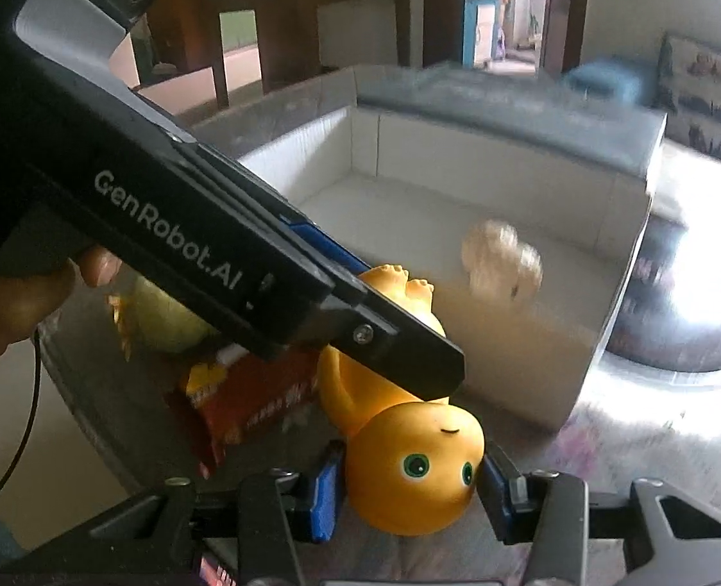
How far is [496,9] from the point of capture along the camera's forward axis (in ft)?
9.944

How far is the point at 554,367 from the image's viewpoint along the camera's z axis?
20.6 centimetres

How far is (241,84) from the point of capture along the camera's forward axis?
3.207m

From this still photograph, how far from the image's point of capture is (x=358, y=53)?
2.602 m

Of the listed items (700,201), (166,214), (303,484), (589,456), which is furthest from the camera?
(700,201)

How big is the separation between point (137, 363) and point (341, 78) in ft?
2.071

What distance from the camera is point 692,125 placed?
4.374 feet

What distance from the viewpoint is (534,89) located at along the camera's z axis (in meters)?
0.466

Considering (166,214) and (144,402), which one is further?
(144,402)

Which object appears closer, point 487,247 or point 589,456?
point 589,456

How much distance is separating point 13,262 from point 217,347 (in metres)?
0.193

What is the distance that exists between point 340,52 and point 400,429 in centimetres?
295.9

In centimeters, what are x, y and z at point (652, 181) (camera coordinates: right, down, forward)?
(24.0, -9.9, 33.8)

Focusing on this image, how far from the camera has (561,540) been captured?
0.208 feet

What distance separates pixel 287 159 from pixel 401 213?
0.345 feet

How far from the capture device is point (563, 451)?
22.0cm

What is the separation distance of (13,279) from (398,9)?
2.648 meters

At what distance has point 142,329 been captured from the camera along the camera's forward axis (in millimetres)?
270

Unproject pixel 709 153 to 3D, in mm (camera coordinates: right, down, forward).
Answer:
(1195, -524, 1288)

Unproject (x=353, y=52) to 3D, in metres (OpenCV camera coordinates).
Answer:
(-0.074, -1.446, 2.616)

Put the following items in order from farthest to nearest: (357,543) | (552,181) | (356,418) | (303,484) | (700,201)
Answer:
(700,201), (552,181), (357,543), (356,418), (303,484)

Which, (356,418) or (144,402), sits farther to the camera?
(144,402)

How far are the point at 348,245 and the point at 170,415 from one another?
0.597ft
